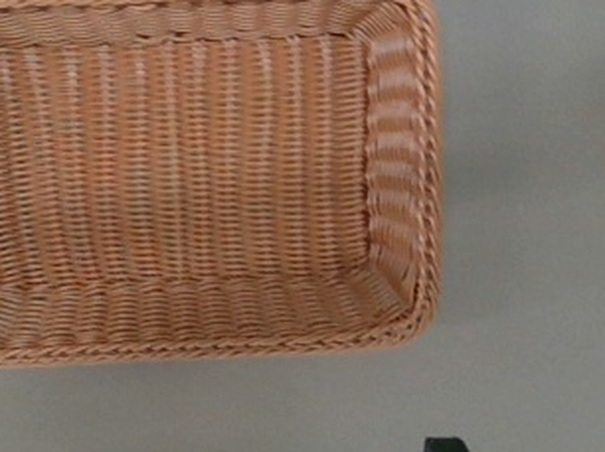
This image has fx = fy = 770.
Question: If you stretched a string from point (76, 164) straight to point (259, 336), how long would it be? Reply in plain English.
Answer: About 17 centimetres.

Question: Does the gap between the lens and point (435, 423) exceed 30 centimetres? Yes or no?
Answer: Yes

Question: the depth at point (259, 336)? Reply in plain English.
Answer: The camera is 51 centimetres from point (259, 336).

